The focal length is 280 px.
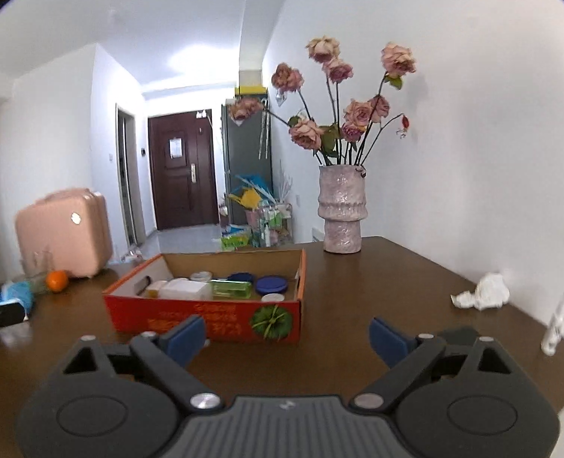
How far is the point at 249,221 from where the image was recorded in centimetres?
306.0

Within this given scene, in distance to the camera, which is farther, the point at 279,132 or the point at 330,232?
the point at 279,132

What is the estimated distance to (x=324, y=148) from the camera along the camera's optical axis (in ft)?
2.250

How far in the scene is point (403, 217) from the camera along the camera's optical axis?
793 mm

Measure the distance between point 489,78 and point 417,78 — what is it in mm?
262

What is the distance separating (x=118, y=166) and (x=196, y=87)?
2.105m

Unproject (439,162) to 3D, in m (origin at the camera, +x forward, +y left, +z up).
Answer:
(0.605, -0.390, 0.175)

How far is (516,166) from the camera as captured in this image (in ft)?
1.221

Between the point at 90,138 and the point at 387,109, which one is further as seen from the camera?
the point at 90,138

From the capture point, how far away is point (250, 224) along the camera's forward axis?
306.7 centimetres

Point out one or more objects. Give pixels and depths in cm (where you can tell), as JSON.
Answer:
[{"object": "white rectangular container", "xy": [184, 291], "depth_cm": 45.3}, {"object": "small clear bottle", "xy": [557, 324]}]

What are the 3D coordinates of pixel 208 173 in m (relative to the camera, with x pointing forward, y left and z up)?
(4.829, 1.313, 1.002)

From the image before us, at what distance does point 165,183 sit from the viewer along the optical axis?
4.710 meters

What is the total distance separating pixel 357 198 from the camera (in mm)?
712

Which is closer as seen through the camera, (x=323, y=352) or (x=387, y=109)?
(x=323, y=352)

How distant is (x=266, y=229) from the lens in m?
2.420

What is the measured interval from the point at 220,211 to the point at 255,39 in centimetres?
282.8

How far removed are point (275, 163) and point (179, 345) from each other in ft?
9.977
